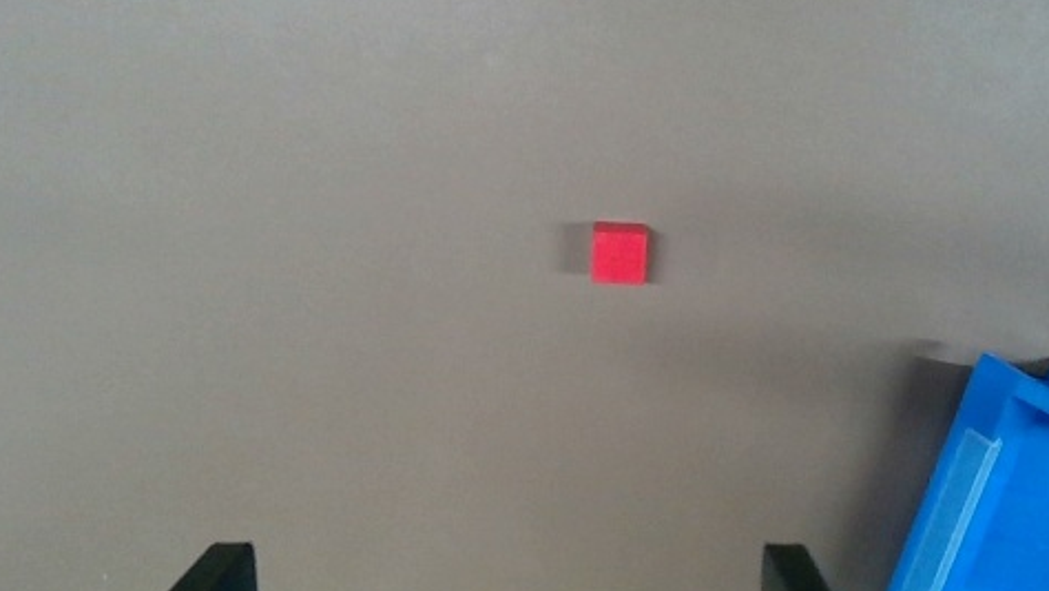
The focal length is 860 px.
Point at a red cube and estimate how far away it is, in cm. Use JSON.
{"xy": [618, 244], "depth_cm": 56.4}
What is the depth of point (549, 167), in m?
0.585
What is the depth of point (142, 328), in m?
0.628
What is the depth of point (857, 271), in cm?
58.5
